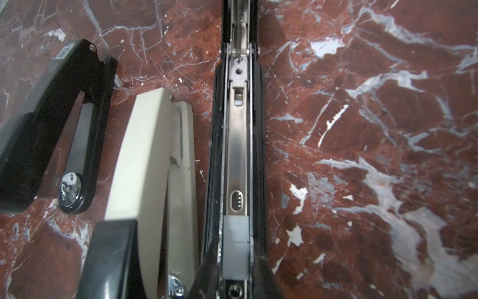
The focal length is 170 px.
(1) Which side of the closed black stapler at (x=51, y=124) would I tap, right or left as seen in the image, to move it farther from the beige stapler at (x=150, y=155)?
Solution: Right.
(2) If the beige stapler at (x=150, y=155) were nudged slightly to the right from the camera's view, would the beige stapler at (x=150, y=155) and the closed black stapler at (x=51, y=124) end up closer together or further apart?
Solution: Further apart.
